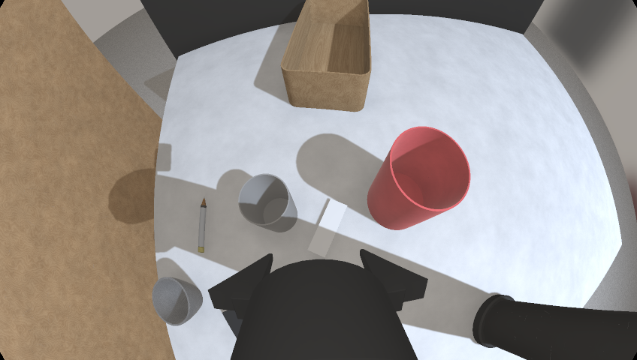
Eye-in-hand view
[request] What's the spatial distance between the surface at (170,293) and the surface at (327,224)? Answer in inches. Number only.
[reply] 10.3
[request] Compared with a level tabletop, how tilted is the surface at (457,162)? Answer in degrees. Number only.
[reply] 90
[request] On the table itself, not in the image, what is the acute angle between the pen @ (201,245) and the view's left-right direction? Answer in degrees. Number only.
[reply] 87
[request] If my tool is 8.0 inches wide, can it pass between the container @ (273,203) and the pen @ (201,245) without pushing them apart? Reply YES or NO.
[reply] NO
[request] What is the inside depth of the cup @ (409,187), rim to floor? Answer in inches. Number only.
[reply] 4.9
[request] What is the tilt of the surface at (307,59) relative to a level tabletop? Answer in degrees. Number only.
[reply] 0
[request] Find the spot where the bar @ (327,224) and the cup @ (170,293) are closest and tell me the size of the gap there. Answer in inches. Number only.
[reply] 6.7
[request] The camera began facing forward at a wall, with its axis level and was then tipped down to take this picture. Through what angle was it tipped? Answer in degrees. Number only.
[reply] 70
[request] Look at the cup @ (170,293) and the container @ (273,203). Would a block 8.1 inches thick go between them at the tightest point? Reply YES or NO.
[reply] NO
